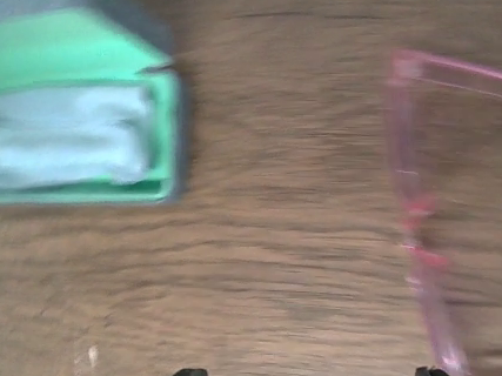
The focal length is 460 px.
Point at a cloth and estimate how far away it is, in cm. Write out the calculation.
Location: (53, 136)
Endpoints: (48, 88), (54, 185)
Size in pixels = sqrt((54 - 48)^2 + (185 - 88)^2) = 97 px
Actual size ≈ 5.2 cm
Distance from the camera = focal length * actual size / size in pixels = 460 * 5.2 / 97 = 24.7 cm
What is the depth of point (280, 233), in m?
0.226
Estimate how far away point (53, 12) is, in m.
0.169
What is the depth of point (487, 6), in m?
0.203
